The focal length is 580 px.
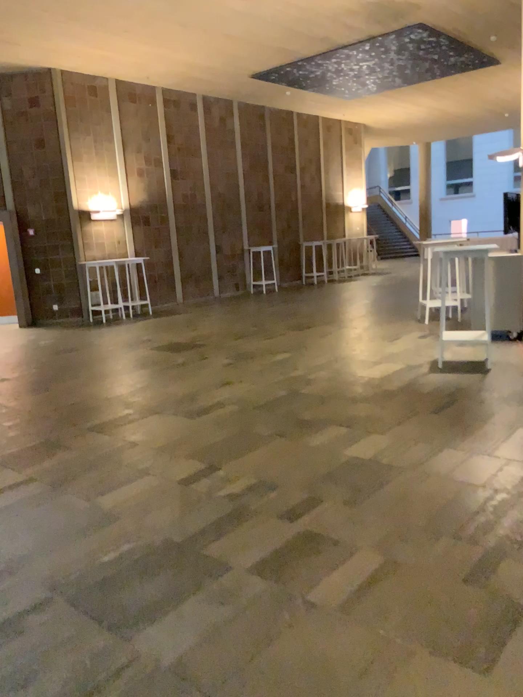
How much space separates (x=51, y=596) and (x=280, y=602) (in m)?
0.97

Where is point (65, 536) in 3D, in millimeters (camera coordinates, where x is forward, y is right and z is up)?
(2934, -988, -992)

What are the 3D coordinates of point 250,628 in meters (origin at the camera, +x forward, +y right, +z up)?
(2.17, -0.04, -1.08)

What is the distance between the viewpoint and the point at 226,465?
3.70 m

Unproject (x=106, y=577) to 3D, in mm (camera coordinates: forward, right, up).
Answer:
(2547, -678, -1041)

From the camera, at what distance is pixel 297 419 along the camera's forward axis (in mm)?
4496

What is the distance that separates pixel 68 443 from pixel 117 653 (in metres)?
2.43

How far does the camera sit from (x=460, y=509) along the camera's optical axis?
2941 mm

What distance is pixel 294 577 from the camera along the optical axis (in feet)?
8.13

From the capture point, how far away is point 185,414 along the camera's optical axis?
4809 millimetres

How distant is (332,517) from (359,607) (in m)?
0.72

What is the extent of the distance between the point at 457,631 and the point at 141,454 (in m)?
2.45

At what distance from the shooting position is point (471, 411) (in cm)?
440

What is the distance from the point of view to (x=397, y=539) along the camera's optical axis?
2.71 m

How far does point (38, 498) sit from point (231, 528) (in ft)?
4.20

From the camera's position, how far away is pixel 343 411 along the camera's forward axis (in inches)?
182

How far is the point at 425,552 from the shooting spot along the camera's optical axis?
258cm
